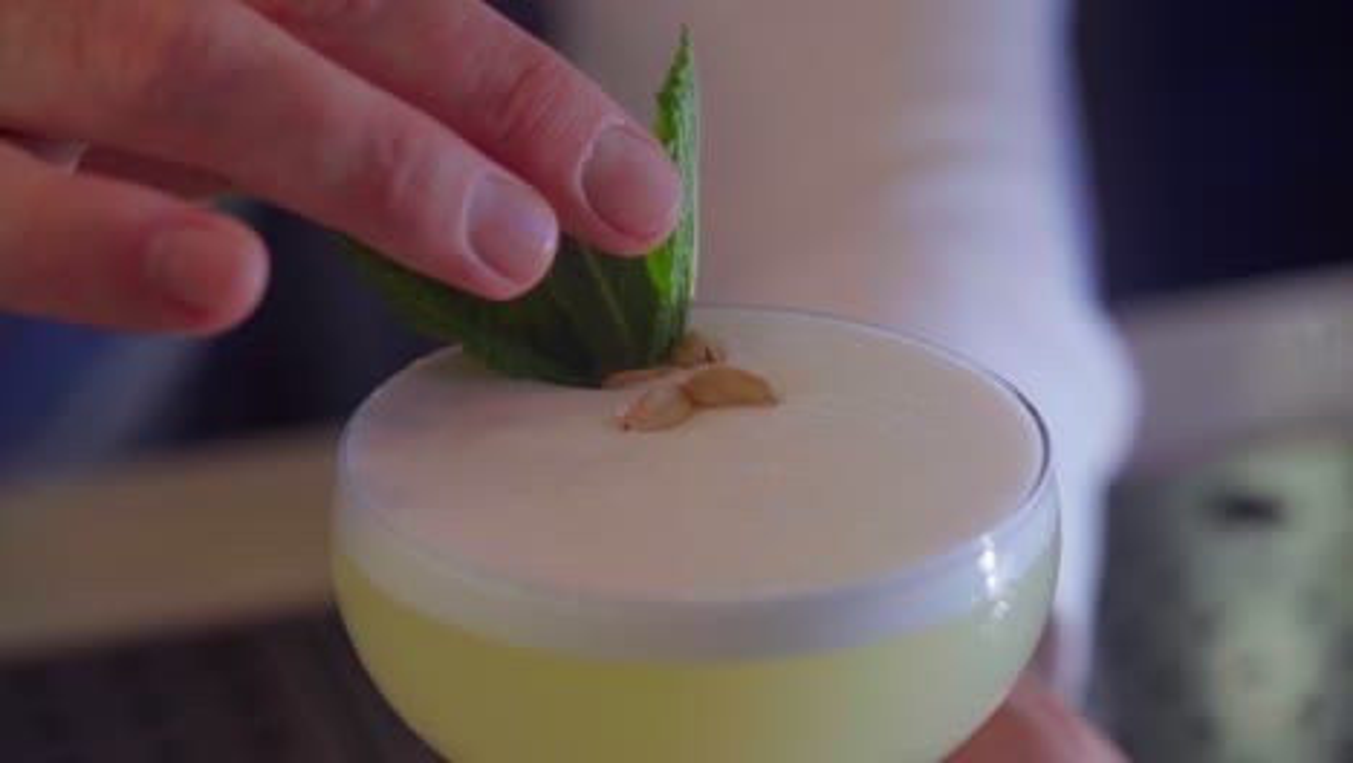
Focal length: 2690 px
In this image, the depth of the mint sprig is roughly 359 mm.
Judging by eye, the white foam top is 325 mm from the camera.
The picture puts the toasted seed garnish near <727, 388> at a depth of 351 mm.
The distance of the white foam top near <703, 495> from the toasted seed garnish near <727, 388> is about 29 mm.
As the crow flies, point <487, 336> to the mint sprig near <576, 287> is 14 mm.
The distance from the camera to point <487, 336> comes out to 359 mm.
